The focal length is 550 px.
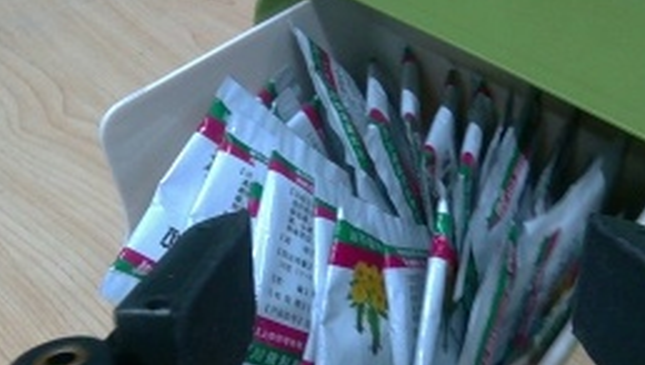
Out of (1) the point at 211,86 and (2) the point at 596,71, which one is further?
(1) the point at 211,86

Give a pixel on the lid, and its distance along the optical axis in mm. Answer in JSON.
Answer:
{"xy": [561, 13], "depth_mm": 182}

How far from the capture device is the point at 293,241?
6.60 inches

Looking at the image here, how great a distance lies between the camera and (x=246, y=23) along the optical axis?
1.400ft

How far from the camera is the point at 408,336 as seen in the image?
145 mm

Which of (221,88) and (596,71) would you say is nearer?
(596,71)

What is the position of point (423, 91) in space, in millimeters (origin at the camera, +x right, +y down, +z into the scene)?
(41, -37, 222)

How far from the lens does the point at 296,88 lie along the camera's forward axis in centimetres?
20.9

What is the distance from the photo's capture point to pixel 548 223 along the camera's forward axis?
0.447 ft

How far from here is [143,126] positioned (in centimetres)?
17.3

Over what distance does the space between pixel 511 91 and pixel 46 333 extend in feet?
0.699

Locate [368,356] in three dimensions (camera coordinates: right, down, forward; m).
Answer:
(0.014, 0.051, 0.154)

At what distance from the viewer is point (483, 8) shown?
0.600ft

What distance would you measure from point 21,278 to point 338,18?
18.4cm

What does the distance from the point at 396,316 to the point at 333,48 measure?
4.49 inches

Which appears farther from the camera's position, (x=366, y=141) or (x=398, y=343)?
(x=366, y=141)

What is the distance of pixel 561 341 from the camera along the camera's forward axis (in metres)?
0.089

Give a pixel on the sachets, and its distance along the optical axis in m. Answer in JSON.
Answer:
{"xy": [358, 303], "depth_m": 0.158}

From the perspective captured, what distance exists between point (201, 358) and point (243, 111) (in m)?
0.130
